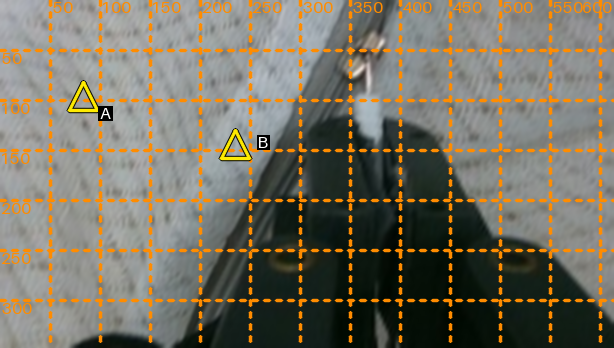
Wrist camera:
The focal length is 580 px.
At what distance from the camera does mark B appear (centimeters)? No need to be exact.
Mark B sits about 11 cm away.
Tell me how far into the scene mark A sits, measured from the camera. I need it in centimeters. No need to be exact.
Estimated at 15 cm.
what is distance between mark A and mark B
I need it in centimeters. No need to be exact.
They're about 7 cm apart.
